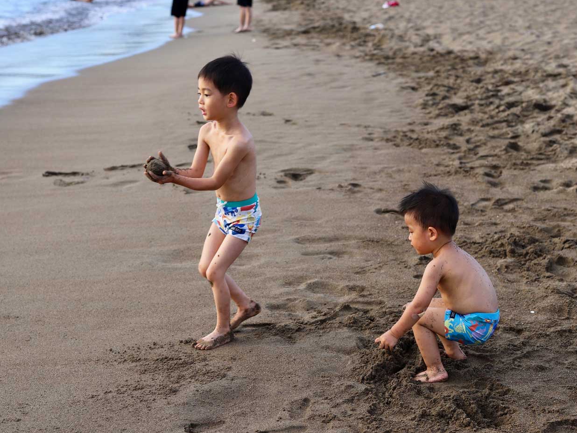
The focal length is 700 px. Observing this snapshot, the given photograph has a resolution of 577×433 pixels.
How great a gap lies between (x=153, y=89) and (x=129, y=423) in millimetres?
6121

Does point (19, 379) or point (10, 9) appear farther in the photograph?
point (10, 9)

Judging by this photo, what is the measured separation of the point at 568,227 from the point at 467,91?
3.73 meters

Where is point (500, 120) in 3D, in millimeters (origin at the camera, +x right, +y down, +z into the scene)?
(2001, -908, 6647)

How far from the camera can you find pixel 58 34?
528 inches

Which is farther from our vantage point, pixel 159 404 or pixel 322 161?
pixel 322 161

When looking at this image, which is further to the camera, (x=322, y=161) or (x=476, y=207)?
(x=322, y=161)

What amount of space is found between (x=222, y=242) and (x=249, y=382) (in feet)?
2.15

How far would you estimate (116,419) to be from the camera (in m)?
2.55

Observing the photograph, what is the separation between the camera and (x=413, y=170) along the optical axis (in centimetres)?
540

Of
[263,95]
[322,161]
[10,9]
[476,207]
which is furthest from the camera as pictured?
[10,9]

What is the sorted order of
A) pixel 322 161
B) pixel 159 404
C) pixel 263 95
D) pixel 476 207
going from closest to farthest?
pixel 159 404 → pixel 476 207 → pixel 322 161 → pixel 263 95

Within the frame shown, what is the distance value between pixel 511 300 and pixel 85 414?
2098 mm

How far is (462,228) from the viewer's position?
435 centimetres

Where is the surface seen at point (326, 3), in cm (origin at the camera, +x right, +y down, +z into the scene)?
(95, -531, 1744)

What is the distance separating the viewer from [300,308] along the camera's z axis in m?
3.40

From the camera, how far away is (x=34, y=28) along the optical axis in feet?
47.1

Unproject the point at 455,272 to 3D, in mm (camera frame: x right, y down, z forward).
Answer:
(659, 219, 2776)

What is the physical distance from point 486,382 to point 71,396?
1.64 meters

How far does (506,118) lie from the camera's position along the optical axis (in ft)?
21.9

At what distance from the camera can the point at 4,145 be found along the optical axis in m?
6.01

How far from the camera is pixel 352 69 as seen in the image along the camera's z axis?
30.5 feet

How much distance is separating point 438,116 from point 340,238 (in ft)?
10.5
